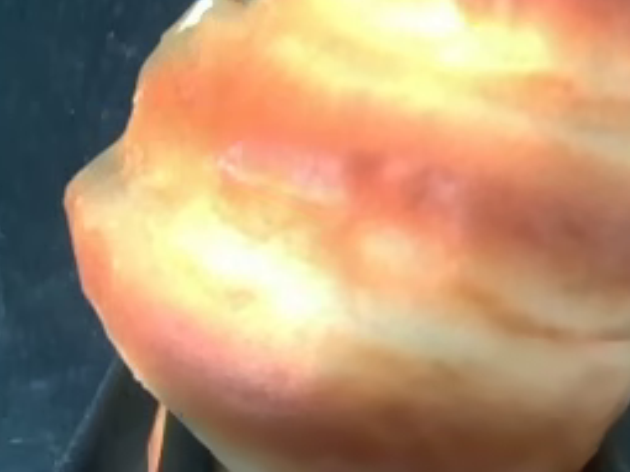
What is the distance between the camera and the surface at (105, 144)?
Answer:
The depth is 11.2 centimeters.
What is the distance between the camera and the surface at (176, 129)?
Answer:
The depth is 8.0 centimeters.
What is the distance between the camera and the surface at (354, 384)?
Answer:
The depth is 7.0 centimeters.
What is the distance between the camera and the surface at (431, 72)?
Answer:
The depth is 6.9 centimeters.
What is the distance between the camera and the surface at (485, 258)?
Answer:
The depth is 6.8 centimeters.
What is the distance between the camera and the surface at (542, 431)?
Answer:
The depth is 7.4 centimeters.
